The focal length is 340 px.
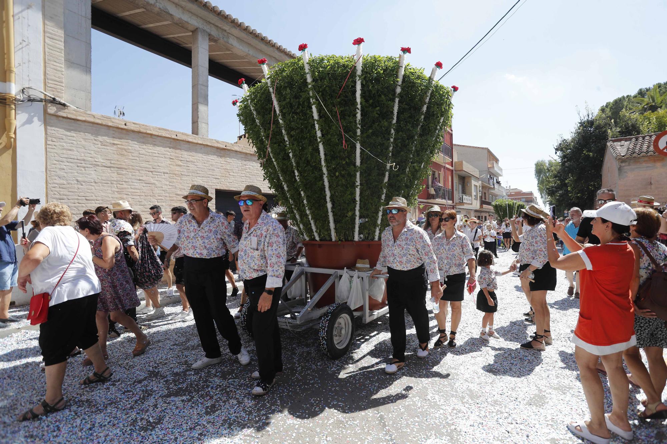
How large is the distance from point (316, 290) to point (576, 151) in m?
24.1

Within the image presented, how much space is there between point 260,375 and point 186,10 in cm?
1027

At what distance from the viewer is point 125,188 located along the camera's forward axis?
8.28 metres

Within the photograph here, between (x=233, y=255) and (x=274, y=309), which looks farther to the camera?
(x=233, y=255)

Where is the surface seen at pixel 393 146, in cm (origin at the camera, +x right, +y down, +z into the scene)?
(82, -104, 469)

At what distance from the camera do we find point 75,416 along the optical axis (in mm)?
2920

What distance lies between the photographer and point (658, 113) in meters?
22.5

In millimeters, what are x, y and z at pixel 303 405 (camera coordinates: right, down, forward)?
(-270, 1641, 3068)

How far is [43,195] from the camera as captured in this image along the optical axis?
6953 millimetres

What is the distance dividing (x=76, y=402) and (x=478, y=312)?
580cm

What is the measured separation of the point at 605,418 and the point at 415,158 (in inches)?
134

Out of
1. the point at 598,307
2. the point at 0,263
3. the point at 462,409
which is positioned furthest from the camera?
the point at 0,263

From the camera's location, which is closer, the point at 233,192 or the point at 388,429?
the point at 388,429

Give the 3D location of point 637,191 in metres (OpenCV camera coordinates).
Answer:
(13.85, -1.40, 15.62)

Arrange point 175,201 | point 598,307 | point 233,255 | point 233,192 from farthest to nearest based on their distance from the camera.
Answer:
point 233,192 > point 175,201 > point 233,255 > point 598,307

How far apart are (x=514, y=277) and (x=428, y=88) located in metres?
7.31

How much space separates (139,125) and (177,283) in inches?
195

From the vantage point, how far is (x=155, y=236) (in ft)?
16.5

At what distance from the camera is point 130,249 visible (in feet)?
14.6

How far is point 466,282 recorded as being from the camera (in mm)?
5973

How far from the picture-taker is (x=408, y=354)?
4211 millimetres

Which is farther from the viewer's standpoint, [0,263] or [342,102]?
[0,263]

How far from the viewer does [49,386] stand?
2.98 metres
